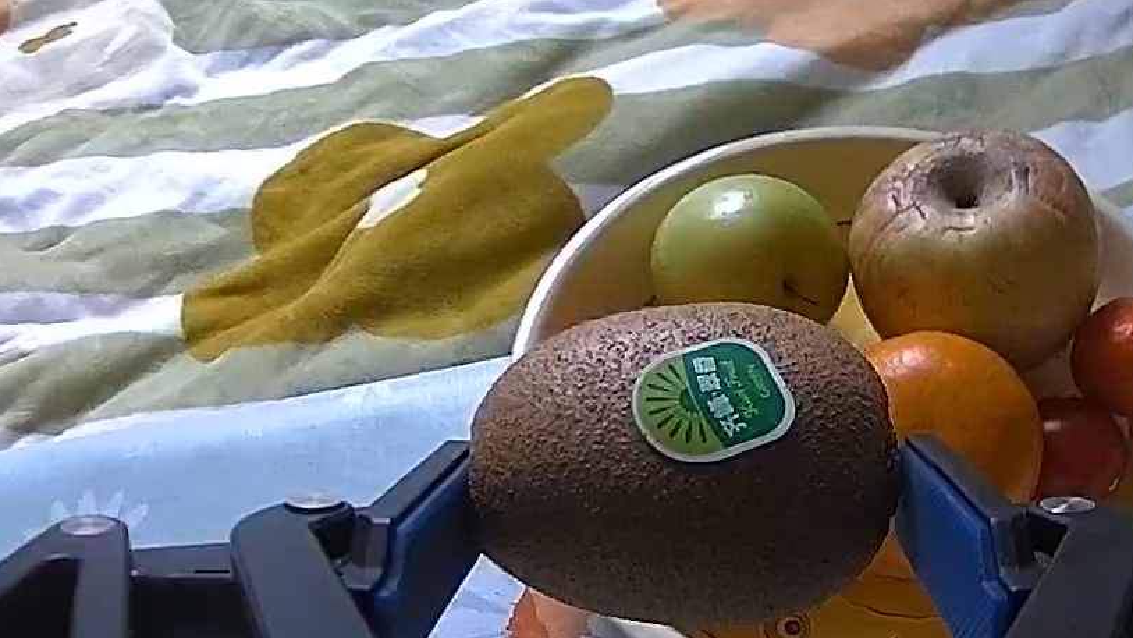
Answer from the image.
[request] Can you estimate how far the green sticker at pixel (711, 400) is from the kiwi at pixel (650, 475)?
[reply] 1.2 cm.
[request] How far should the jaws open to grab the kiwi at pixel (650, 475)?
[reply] 5.7 cm.
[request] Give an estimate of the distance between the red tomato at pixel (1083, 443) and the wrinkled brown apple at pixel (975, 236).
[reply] 6.2 cm.
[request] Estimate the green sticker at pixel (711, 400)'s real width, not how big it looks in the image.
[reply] 1.9 cm.
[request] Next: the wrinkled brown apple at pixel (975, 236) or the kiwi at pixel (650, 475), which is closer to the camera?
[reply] The kiwi.
